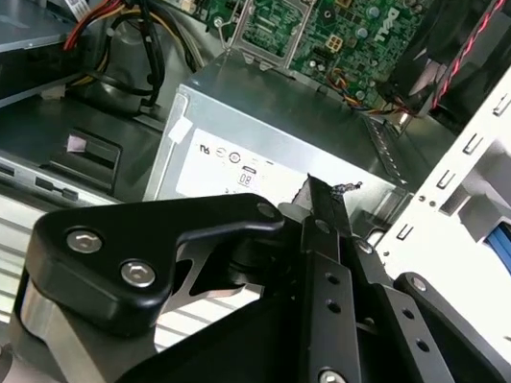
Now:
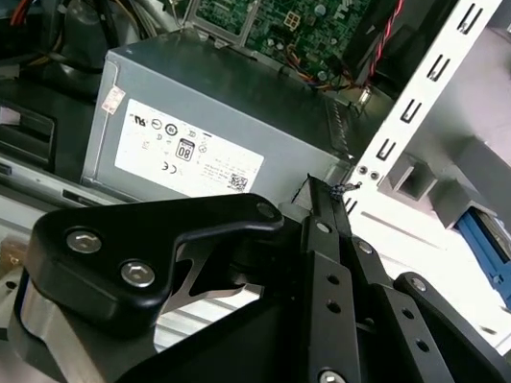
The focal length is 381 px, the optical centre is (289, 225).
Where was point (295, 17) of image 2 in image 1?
[337, 40]
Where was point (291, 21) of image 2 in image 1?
[333, 44]
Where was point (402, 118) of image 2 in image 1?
[464, 150]
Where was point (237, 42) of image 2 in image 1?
[281, 64]
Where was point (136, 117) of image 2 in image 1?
[201, 146]
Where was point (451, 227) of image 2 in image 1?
[482, 242]
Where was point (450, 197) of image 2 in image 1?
[478, 211]
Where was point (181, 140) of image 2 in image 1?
[243, 167]
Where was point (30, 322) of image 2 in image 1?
on the gripper
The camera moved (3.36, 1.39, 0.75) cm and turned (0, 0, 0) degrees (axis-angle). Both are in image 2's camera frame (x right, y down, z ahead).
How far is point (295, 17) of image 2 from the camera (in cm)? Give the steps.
Same point in image 1: (337, 40)
Lens distortion: small
With the camera's turn undone = (337, 40) rotated by (0, 0, 0) degrees = (337, 40)
Disparity in x = 337 - 295 = 42 px
Pixels from centre = 337 - 289 = 48 px
Depth = (focal length · move right - pixels from centre · move ahead) / disparity = (381 · 3.36 - 48 · 0.75) / 42 = (1280.16 - 36) / 42 = 1244.16 / 42 = 29.6 cm
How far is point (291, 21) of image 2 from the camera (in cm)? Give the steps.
Same point in image 1: (333, 44)
Lens distortion: small
With the camera's turn undone = (333, 44) rotated by (0, 0, 0) degrees = (333, 44)
Disparity in x = 333 - 291 = 42 px
Pixels from centre = 333 - 289 = 44 px
Depth = (focal length · move right - pixels from centre · move ahead) / disparity = (381 · 3.36 - 44 · 0.75) / 42 = (1280.16 - 33) / 42 = 1247.16 / 42 = 29.7 cm
